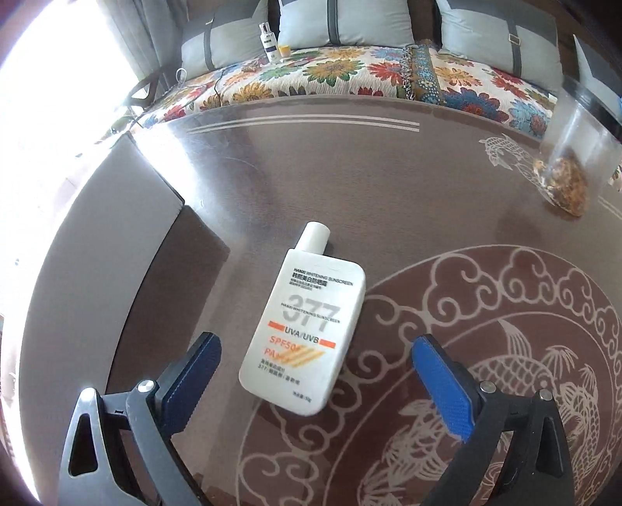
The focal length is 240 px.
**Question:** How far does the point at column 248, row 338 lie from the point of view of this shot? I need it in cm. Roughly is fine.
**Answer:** 14

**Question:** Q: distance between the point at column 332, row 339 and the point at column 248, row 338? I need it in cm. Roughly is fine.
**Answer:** 6

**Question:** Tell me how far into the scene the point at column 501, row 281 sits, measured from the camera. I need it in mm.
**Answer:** 121

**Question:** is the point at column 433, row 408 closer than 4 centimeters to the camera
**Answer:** nope

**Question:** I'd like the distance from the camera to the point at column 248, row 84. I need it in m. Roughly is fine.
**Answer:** 0.52

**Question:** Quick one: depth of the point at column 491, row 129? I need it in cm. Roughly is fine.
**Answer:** 18

